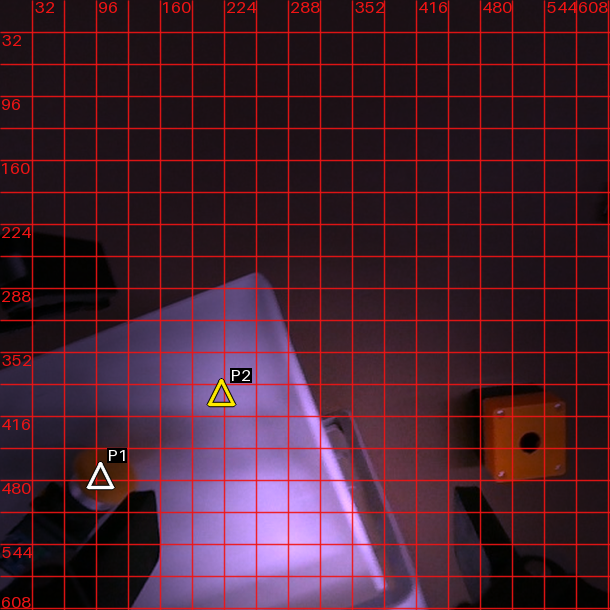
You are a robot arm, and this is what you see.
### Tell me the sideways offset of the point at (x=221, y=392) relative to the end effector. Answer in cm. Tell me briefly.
5.9 centimetres left or so.

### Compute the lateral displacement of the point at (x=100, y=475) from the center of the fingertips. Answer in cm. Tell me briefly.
12.3 centimetres left, more or less.

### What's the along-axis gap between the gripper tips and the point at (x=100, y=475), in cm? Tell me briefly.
11.5 centimetres along the approach axis.

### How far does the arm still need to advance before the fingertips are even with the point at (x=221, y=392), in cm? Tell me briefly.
14.0 centimetres or so.

